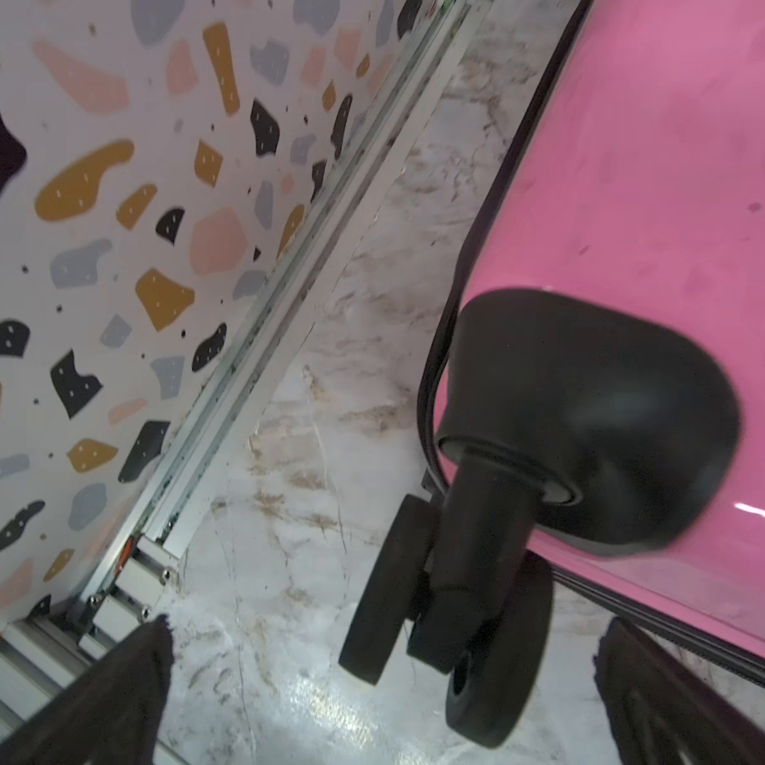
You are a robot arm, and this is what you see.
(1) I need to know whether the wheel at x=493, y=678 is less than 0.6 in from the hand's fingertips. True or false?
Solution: False
